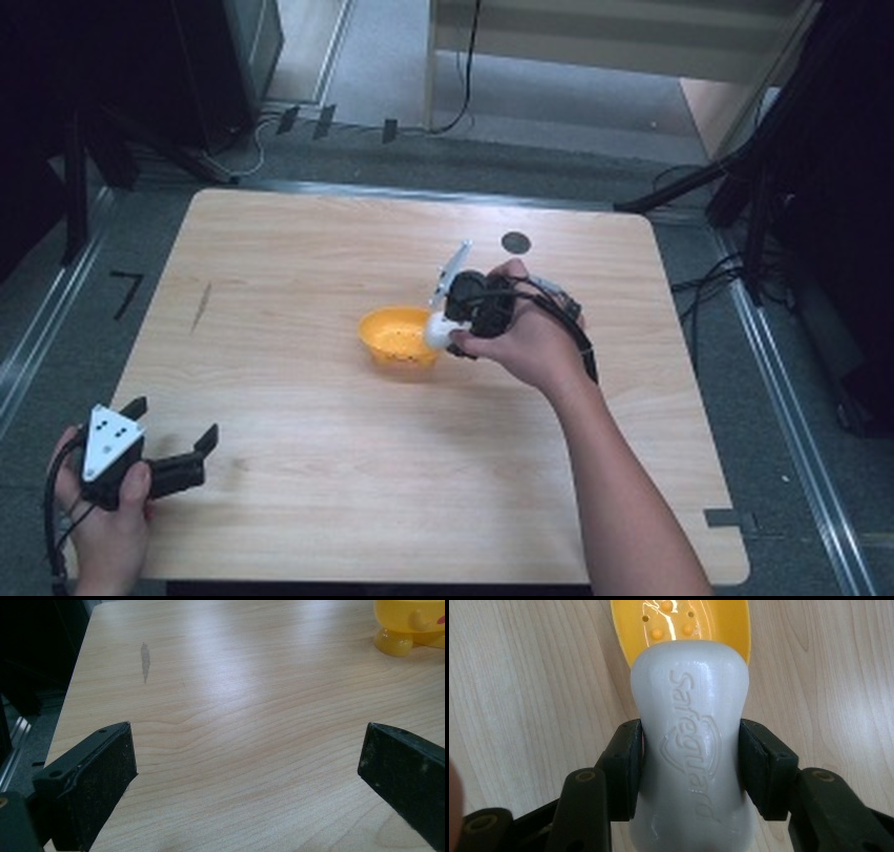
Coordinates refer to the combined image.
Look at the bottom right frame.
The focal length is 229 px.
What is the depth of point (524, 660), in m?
0.16
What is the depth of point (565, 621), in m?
0.17
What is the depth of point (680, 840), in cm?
7.7
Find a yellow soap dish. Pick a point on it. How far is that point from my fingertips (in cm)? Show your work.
Where the fingertips would meet: at (688, 739), depth ≈ 11.2 cm
Yellow soap dish: at (680, 627), depth ≈ 14.7 cm
Forward = object depth − fingertip depth = 14.7 − 11.2 = 3.5 cm
Right of the fingertips ≈ -0.3 cm
Down from the fingertips ≈ -7.0 cm
Distance = √(forward² + right² + down²) = √(3.5² + (-0.3)² + (-7.0)²) = 7.8 cm
